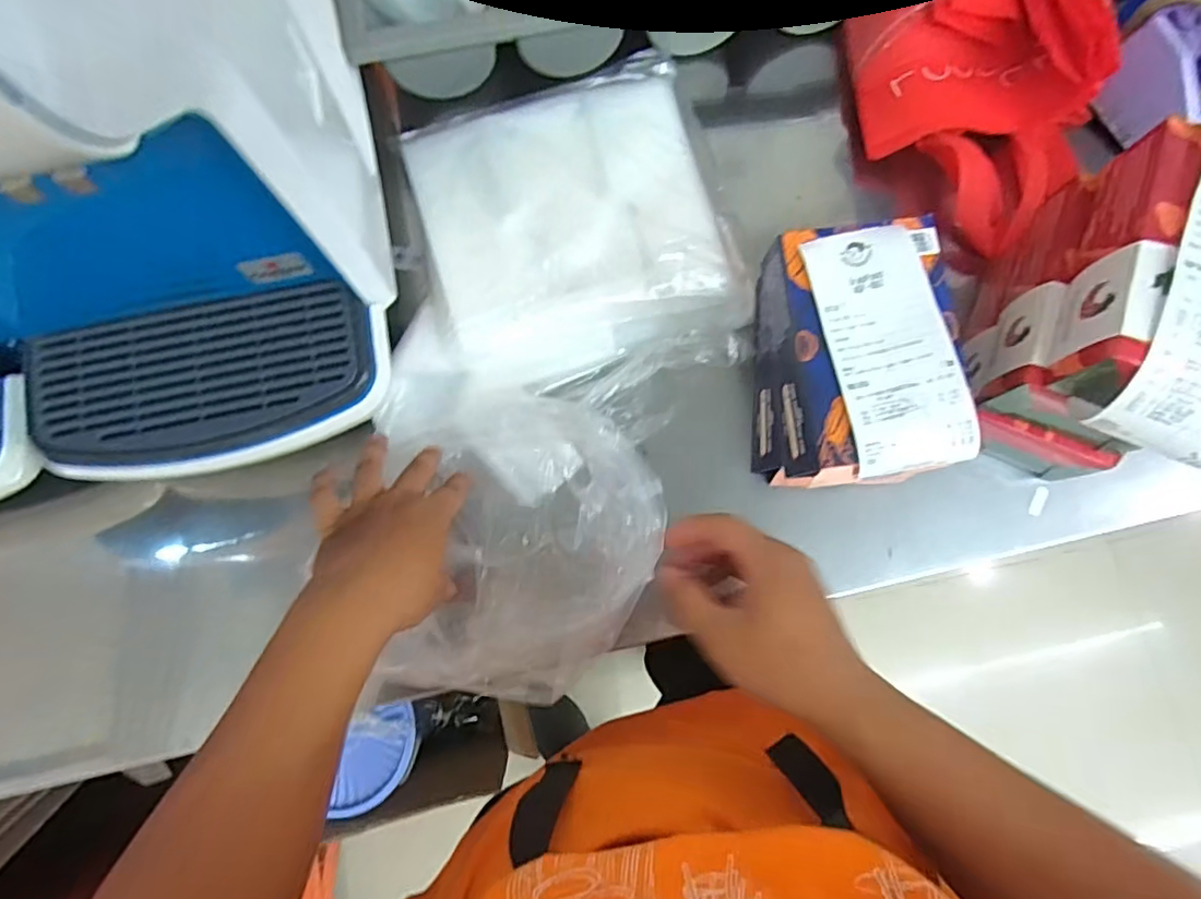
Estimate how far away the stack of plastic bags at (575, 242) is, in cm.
55.8
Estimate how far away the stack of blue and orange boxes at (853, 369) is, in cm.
48.6
